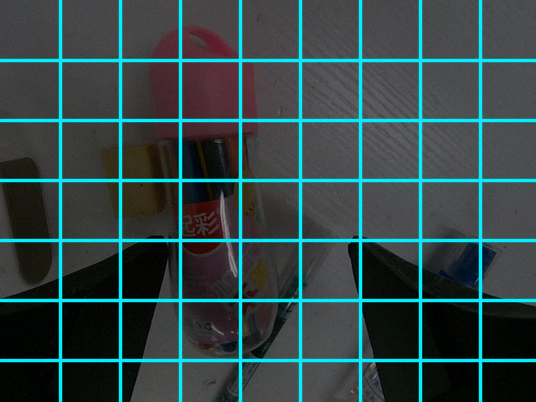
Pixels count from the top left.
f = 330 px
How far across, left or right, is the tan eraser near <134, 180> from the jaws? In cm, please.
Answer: My estimate is 5.6 centimetres left.
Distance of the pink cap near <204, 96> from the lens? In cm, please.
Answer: I'd estimate 11.6 centimetres.
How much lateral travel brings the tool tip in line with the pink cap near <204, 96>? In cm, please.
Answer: From here, 1.8 centimetres left.
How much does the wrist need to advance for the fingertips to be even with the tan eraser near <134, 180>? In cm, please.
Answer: Around 2.1 centimetres to go.
